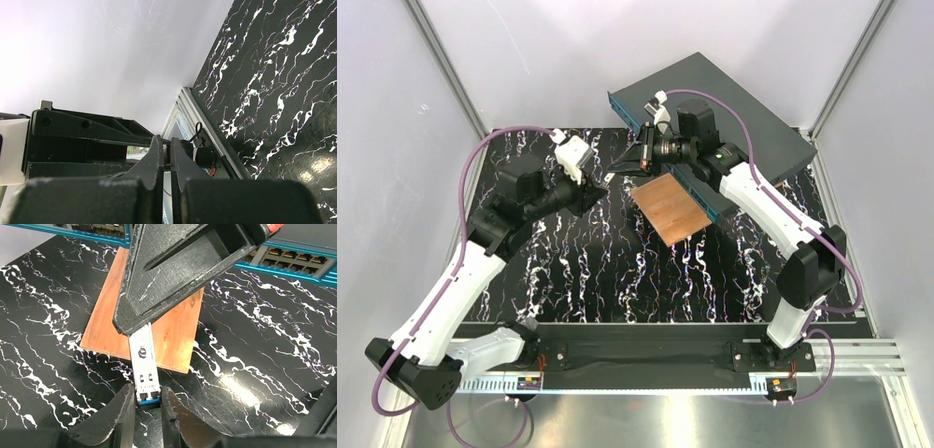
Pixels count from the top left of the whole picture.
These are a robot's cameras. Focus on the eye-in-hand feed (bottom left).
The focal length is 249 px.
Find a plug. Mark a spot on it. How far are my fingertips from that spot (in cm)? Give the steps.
Where the fingertips would meet: at (148, 392), depth ≈ 14.9 cm
Plug: at (143, 361), depth ≈ 13.9 cm
Forward = object depth - fingertip depth = 13.9 - 14.9 = -1.0 cm
Right of the fingertips ≈ -0.3 cm
Down from the fingertips ≈ -1.9 cm
Distance = √(forward² + right² + down²) = √((-1.0)² + (-0.3)² + (-1.9)²) = 2.2 cm
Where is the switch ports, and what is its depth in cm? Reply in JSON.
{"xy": [290, 259], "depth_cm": 24.0}
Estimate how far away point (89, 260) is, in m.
0.595
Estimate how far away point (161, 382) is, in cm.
48.6
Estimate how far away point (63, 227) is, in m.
0.263
